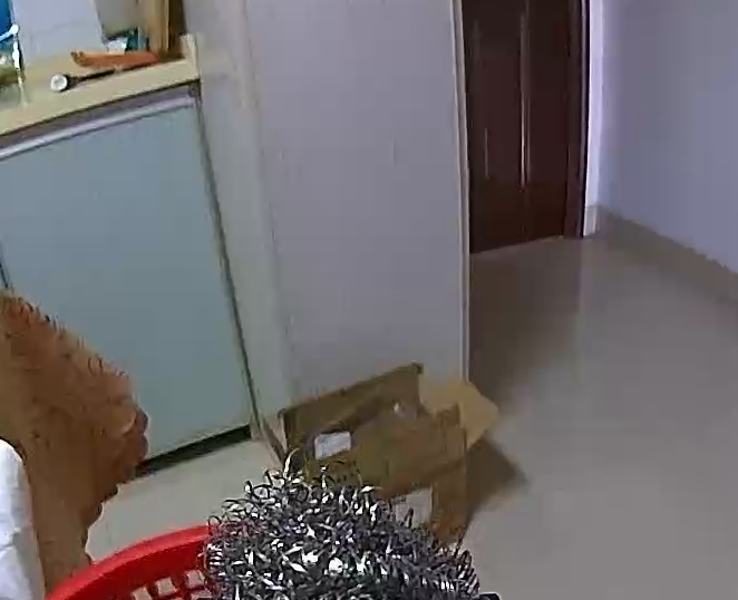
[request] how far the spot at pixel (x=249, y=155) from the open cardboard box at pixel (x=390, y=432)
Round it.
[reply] 46 cm
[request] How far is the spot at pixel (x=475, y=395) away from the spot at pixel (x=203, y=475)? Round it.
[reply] 59 cm
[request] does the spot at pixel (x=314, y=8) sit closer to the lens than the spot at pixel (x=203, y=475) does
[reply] Yes
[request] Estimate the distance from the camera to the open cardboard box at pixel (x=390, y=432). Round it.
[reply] 102 cm
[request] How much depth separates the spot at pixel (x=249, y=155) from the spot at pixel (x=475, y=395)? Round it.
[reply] 14 cm
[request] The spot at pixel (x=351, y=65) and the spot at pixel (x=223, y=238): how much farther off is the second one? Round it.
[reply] 30 cm
